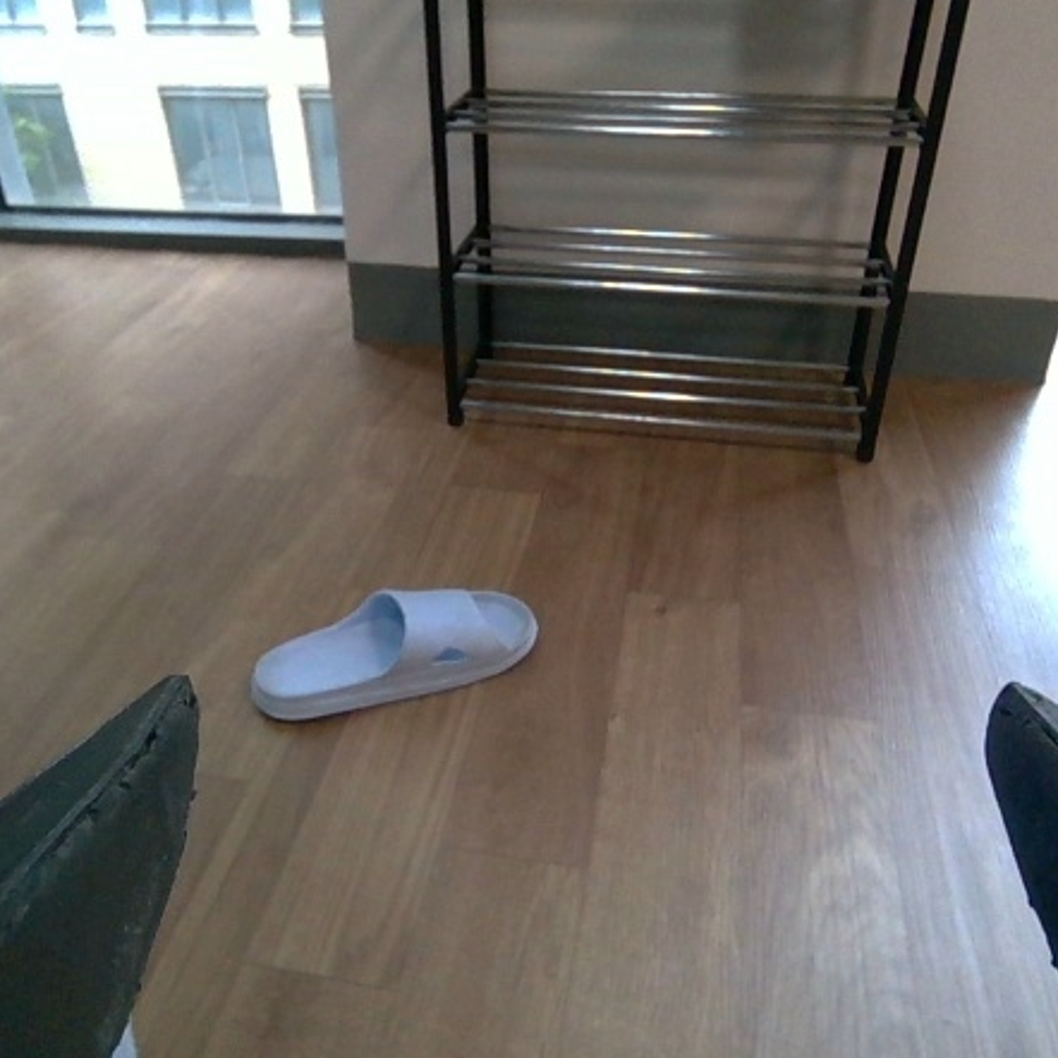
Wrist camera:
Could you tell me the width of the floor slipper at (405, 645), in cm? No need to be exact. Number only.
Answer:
10
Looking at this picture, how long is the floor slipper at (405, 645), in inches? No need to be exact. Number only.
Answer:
10
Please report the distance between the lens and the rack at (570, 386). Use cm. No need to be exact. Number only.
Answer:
129
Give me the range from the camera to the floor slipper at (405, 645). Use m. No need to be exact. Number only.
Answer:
0.79
